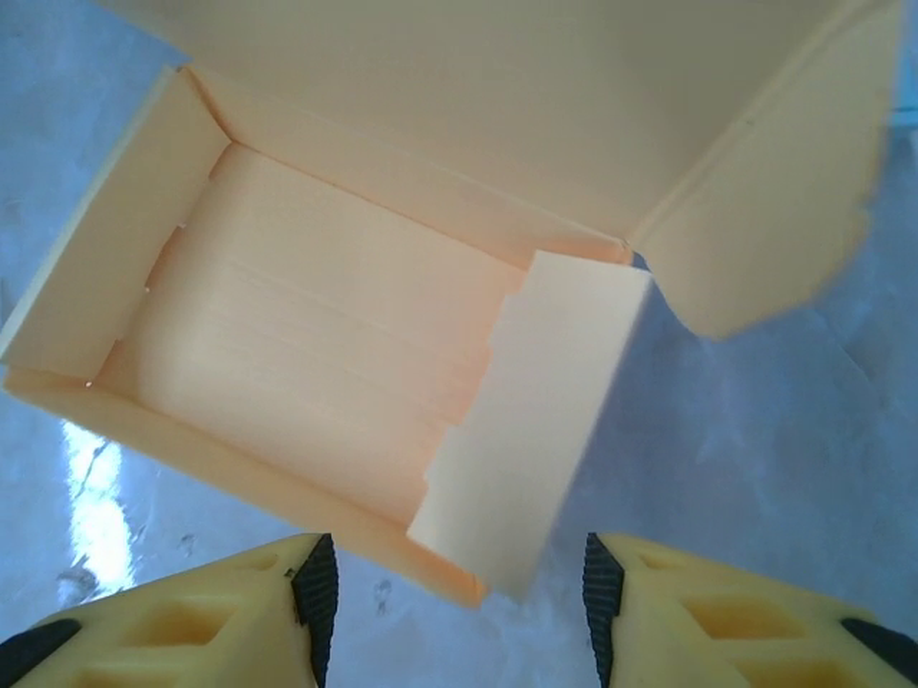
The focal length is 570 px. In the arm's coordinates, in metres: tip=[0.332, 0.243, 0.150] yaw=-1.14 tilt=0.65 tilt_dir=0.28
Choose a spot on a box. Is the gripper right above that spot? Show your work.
Box: at (339, 287)
Going straight down, the gripper lands at: (433, 519)
Gap right in the image ≈ -0.034 m
Gap up in the image ≈ 0.084 m
Image right, in the arm's axes = (cos(yaw), sin(yaw)) = (cos(-1.14), sin(-1.14)) = (0.418, -0.909)
Image up, in the arm's axes = (-sin(yaw), cos(yaw)) = (0.909, 0.418)
Move = gap right × image right + gap up × image up = -0.034 × (0.418, -0.909) + 0.084 × (0.909, 0.418) = (0.062, 0.066) m
New position = tip + move = (0.332, 0.243) + (0.062, 0.066) = (0.394, 0.309) m
Distance to move = √(0.062² + 0.066²) = 0.091 m
Lined up (within 0.02 m)? 0.091 ≥ 0.02, so no
